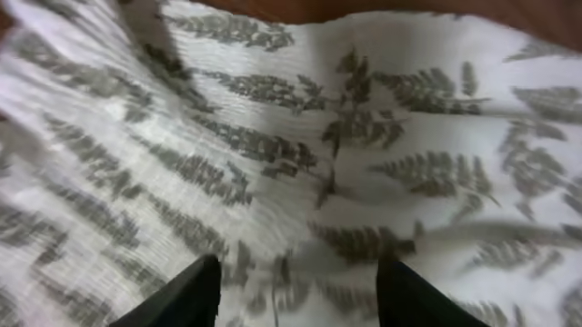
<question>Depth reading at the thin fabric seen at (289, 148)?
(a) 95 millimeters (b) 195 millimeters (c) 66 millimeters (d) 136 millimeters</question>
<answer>(b)</answer>
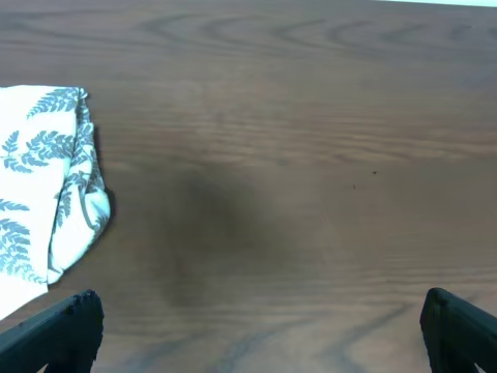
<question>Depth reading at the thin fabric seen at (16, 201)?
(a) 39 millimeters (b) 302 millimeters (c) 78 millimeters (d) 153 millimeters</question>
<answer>(b)</answer>
